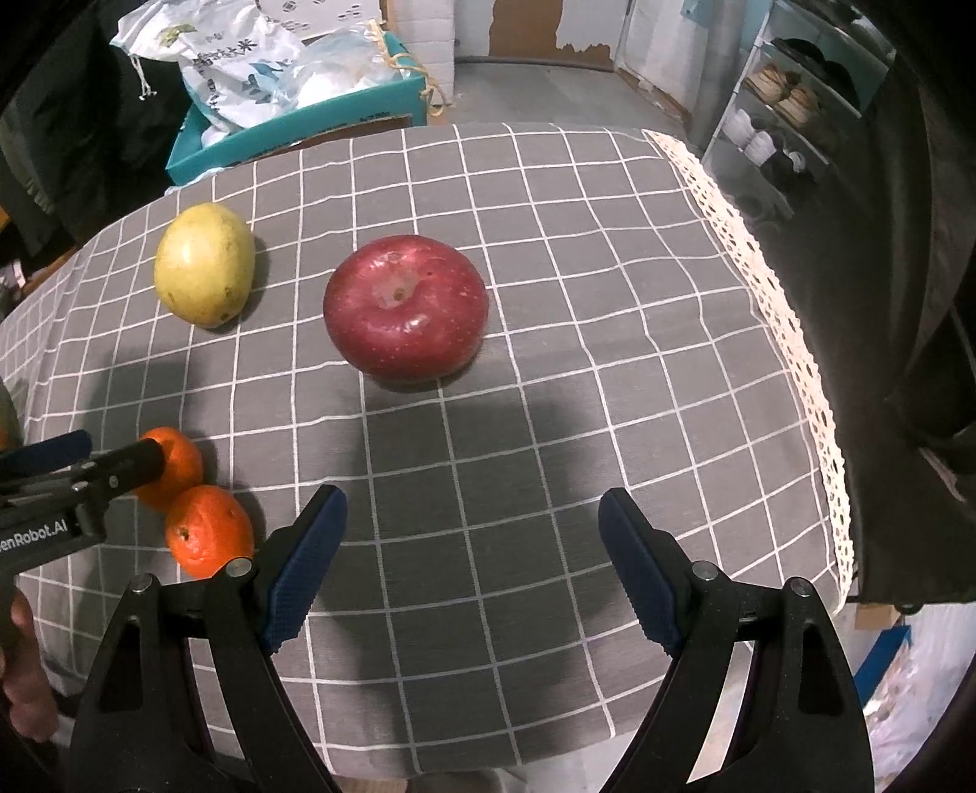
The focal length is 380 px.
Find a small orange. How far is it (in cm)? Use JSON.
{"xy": [184, 463], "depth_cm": 14.7}
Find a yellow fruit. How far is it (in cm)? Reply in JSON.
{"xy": [205, 254], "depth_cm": 15.8}
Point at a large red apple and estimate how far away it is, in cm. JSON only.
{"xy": [404, 307], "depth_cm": 14.3}
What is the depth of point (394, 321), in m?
0.143
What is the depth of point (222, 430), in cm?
17.9
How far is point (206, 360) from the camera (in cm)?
19.4
